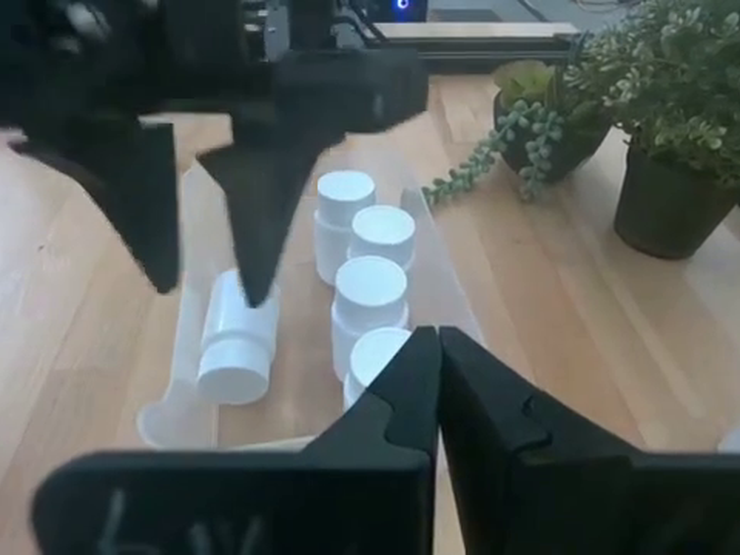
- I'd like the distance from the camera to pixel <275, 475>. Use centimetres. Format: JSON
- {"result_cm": 3}
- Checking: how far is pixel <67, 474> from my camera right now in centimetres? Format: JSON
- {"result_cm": 3}
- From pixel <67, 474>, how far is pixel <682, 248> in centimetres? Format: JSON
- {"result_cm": 41}
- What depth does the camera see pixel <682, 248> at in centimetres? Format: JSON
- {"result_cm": 36}
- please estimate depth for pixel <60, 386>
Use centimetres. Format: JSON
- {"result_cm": 28}
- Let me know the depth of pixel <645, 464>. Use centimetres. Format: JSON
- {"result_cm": 3}
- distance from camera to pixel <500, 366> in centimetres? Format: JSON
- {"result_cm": 8}
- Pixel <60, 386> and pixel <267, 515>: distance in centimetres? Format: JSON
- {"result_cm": 30}
